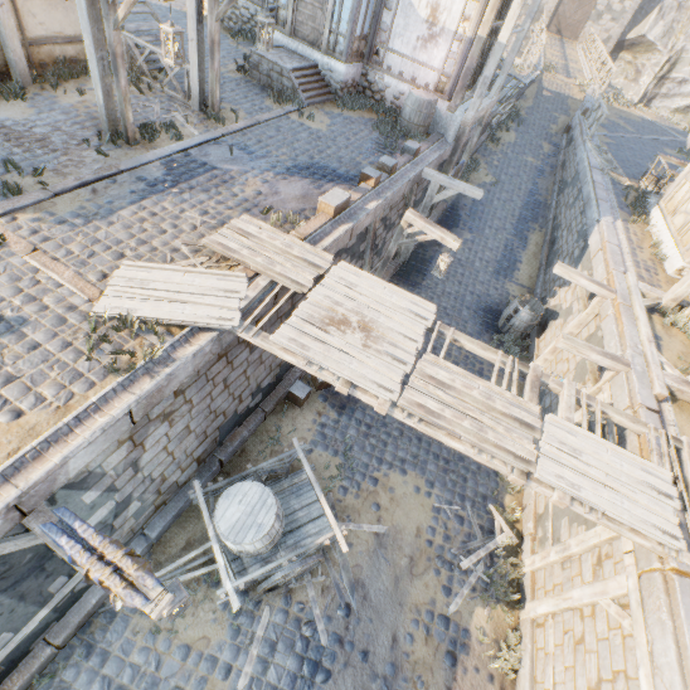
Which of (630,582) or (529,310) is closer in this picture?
(630,582)

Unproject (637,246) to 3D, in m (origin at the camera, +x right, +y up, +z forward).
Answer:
(8.41, 2.81, 11.92)

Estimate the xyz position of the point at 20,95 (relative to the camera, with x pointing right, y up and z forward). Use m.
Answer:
(-7.22, 5.53, 9.15)

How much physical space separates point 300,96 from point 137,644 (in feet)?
46.3

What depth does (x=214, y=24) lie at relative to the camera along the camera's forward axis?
9.40 m

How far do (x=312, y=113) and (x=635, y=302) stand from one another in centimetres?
991

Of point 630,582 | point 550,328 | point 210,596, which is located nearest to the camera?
point 630,582

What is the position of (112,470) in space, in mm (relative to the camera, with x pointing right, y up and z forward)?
(-3228, -1746, 5443)

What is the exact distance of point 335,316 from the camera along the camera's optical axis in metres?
6.60

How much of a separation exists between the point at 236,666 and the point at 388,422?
561cm

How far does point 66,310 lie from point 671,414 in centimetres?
1007

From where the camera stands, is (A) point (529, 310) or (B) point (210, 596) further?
(A) point (529, 310)

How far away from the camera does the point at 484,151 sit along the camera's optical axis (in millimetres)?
19420

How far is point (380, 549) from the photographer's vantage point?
7712 mm

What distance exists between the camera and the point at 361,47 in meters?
13.6

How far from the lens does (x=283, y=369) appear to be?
9217 mm

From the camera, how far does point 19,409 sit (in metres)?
4.63

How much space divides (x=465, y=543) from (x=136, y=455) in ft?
21.5

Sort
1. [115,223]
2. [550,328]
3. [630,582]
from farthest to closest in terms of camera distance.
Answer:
[550,328]
[115,223]
[630,582]

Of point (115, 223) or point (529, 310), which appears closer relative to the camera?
point (115, 223)

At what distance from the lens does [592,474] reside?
223 inches

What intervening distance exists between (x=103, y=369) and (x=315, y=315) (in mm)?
3078

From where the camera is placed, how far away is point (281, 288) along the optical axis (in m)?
7.22
